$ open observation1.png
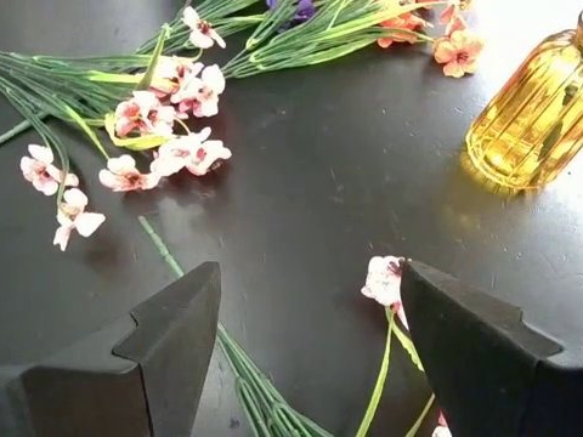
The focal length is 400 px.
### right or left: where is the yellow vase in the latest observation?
right

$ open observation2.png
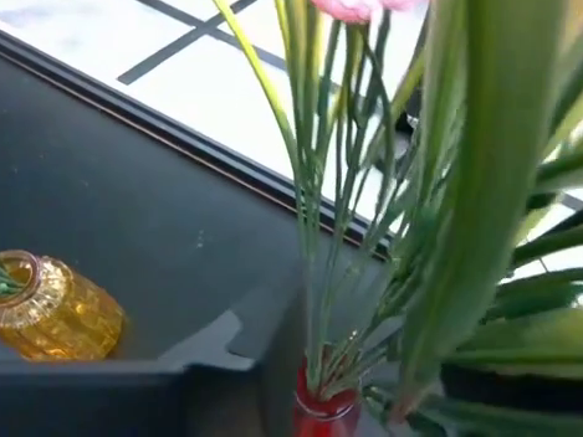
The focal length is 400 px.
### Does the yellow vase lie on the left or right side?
left

